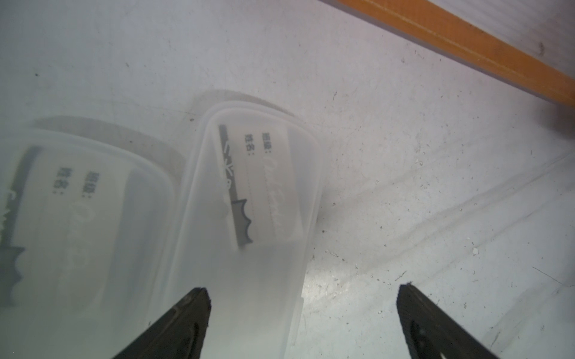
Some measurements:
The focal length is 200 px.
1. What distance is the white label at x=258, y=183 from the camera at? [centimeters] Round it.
12 centimeters
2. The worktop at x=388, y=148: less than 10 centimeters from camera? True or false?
false
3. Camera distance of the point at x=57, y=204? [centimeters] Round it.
9 centimeters
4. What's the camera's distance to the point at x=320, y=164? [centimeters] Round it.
14 centimeters
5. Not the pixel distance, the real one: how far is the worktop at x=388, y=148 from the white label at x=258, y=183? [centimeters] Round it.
10 centimeters
